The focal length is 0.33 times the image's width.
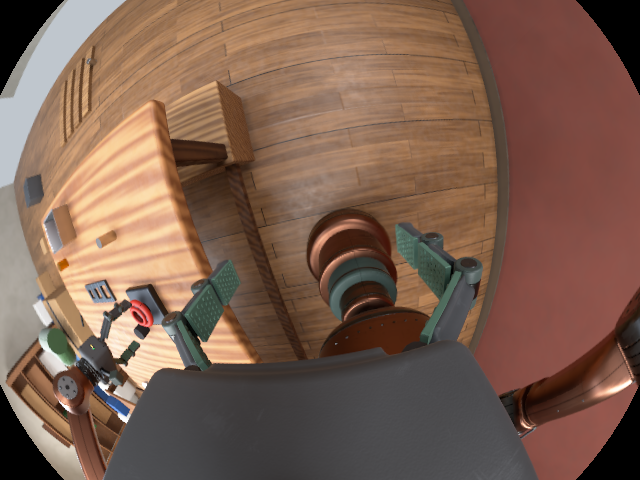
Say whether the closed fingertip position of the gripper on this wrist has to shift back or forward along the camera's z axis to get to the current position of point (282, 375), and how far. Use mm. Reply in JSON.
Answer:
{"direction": "back", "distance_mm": 127}

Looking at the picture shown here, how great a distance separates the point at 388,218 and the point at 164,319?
1352 millimetres

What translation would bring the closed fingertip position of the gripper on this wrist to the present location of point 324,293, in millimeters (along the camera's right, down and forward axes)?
(27, 237, 796)

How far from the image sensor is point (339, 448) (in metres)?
0.02

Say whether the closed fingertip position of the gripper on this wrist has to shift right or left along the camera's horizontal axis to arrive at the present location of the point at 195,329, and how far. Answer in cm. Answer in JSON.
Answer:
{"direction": "left", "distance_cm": 7.0}

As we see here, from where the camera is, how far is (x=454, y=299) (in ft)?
0.23

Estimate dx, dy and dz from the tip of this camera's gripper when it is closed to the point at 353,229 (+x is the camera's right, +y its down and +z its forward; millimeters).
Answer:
(185, -69, 951)

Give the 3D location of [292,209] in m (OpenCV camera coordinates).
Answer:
(-0.170, -0.189, 1.294)

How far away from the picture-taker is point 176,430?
0.03 meters

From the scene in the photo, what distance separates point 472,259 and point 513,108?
1.67m

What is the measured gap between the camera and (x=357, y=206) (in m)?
1.29

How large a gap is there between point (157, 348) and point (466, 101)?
2.22 metres

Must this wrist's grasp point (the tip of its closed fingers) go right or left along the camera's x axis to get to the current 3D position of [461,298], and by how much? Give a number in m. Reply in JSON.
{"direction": "right", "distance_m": 0.068}

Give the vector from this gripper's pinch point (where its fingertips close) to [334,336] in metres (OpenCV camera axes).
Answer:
(0.044, 0.240, 0.345)

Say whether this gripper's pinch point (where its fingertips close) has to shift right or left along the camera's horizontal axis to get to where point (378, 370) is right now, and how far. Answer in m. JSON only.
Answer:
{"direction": "right", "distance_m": 0.018}

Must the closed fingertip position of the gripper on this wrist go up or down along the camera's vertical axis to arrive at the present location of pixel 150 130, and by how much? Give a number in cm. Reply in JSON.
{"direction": "up", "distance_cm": 26.1}

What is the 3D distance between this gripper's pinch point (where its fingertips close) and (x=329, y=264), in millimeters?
750

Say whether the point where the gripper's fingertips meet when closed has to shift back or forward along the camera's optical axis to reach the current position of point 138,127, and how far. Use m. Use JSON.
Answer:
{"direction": "forward", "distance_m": 0.146}

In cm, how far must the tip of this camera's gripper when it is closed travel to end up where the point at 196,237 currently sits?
41.8

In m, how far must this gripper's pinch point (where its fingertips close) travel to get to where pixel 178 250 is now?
0.42
